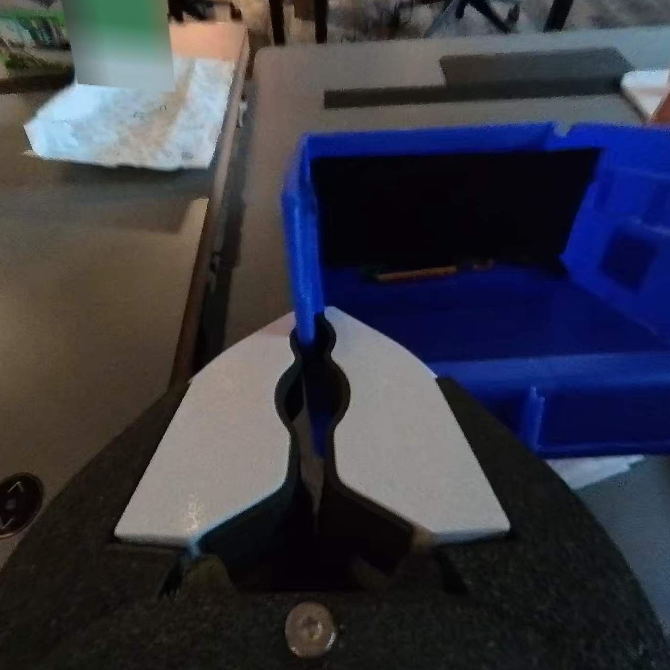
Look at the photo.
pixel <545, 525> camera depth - 2.6 inches
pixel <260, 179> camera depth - 18.1 inches
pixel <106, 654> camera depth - 1.8 inches
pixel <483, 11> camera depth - 83.0 inches
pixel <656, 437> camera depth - 5.4 inches
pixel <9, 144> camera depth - 17.3 inches
